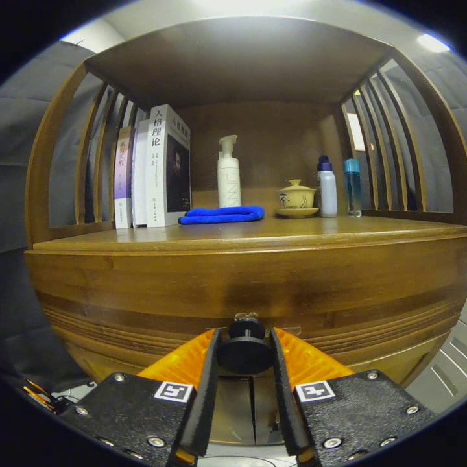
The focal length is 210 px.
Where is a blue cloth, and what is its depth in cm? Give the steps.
Pixel: (242, 213)
Endpoints: (182, 217), (263, 213)
Apparent size = √((263 − 182)² + (217 − 213)²) = 81 px
Physical size ≈ 14.2 cm
Depth = focal length × physical size ÷ apparent size = 210 × 14.2 ÷ 81 = 36.8 cm
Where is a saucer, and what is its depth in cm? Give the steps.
Pixel: (286, 211)
Endpoints: (276, 213), (316, 212)
Apparent size = √((316 − 276)² + (213 − 212)²) = 40 px
Physical size ≈ 7.8 cm
Depth = focal length × physical size ÷ apparent size = 210 × 7.8 ÷ 40 = 41.0 cm
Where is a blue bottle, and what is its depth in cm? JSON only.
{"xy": [352, 164], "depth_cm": 38.0}
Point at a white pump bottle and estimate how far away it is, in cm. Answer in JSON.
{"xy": [228, 163], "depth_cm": 37.8}
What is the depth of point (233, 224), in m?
0.326
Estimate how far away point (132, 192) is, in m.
0.338
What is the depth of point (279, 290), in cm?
15.0
